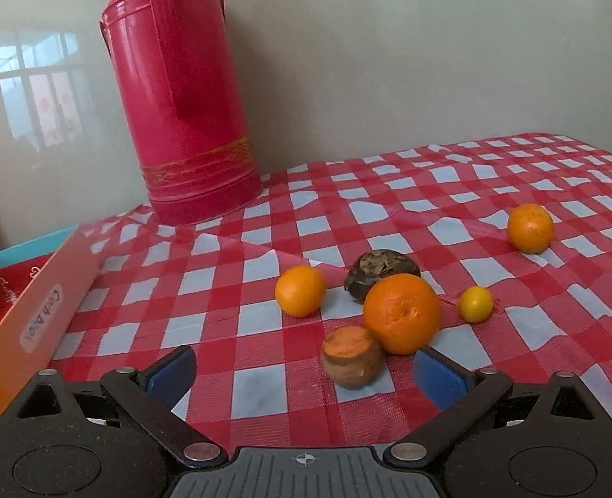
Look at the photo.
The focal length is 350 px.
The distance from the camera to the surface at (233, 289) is 0.26m.
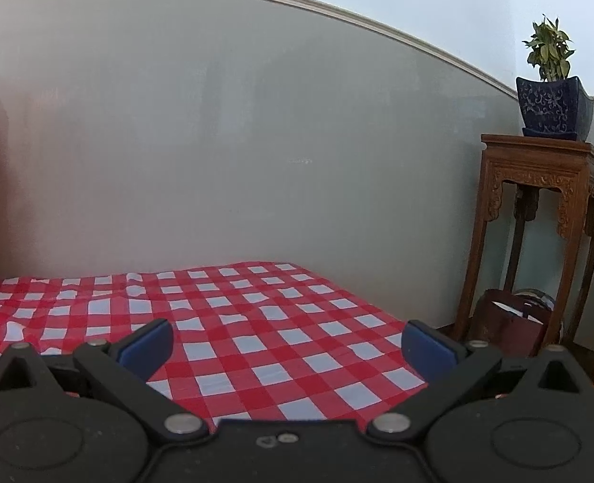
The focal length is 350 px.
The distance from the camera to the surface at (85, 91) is 0.47m.
